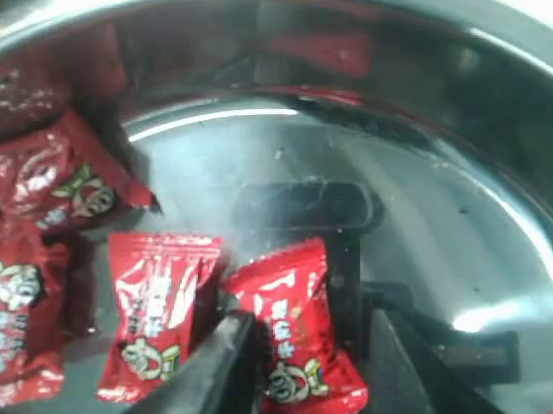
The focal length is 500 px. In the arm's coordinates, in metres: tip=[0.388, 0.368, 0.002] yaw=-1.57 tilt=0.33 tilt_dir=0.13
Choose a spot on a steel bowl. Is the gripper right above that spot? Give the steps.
Steel bowl: pixel (501, 173)
Going straight down, the gripper lands at: (315, 345)
Gap right in the image ~ 0.046 m
Gap up in the image ~ 0.043 m
Image right, in the arm's axes = (cos(yaw), sin(yaw)) = (cos(-1.57), sin(-1.57)) = (0.001, -1.000)
Image up, in the arm's axes = (-sin(yaw), cos(yaw)) = (1.000, 0.001)
Move = gap right * image right + gap up * image up = 0.046 * (0.001, -1.000) + 0.043 * (1.000, 0.001) = (0.043, -0.046) m
New position = tip + move = (0.388, 0.368) + (0.043, -0.046) = (0.431, 0.322) m
Length of the move = sqrt(0.043**2 + (-0.046)**2) = 0.063 m
Lined up (within 0.02 m)? 0.063 >= 0.02, so no
